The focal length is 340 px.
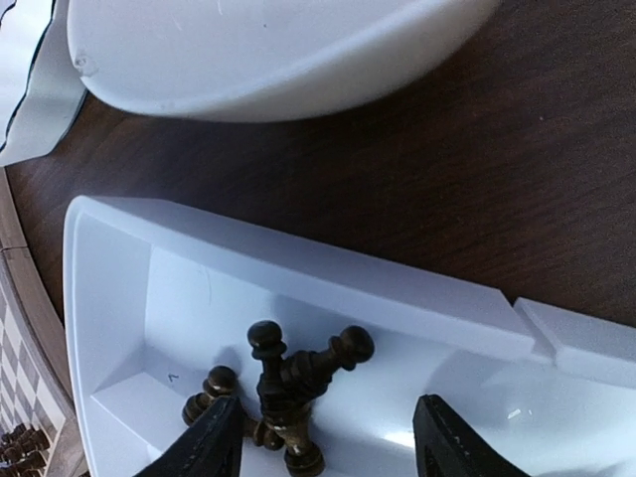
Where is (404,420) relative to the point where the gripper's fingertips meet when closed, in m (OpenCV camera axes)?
(0.025, 0.005, 0.004)

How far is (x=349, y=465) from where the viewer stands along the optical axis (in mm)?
104

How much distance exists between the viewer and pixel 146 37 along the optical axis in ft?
0.230

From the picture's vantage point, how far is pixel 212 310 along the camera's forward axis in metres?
0.118

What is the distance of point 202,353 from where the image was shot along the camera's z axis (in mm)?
121

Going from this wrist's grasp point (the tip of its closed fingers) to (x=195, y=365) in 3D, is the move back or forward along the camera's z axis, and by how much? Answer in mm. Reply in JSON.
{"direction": "forward", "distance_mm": 31}

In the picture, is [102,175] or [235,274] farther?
[102,175]

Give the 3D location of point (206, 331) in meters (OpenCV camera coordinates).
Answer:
(-0.044, 0.036, 0.120)

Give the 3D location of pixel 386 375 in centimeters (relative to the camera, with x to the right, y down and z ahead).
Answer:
(2.0, 4.3, 9.7)

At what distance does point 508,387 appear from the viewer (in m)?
0.085

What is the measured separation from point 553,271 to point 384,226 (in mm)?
54

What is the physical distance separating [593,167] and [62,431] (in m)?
0.299

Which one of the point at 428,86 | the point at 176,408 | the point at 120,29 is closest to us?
the point at 120,29

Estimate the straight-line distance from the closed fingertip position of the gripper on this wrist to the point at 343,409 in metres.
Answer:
0.013

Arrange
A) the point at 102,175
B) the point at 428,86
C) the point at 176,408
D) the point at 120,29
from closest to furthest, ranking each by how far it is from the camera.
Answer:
the point at 120,29, the point at 428,86, the point at 176,408, the point at 102,175

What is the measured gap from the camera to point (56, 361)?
0.481 ft

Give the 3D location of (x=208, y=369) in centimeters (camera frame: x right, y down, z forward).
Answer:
(-4.5, 5.2, 12.1)

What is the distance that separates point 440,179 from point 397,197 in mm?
14

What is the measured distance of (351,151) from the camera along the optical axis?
10.1cm

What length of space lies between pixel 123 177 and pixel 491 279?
15.5 cm

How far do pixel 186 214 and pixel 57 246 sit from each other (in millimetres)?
134

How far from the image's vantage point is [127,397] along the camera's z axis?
0.115 metres

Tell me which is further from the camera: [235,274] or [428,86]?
[428,86]

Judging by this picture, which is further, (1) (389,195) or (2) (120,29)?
(1) (389,195)

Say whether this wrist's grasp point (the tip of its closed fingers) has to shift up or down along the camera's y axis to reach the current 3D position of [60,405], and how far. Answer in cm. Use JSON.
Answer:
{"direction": "down", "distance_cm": 4.7}

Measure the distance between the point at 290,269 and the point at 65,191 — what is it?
0.581ft

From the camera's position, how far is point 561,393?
79 mm
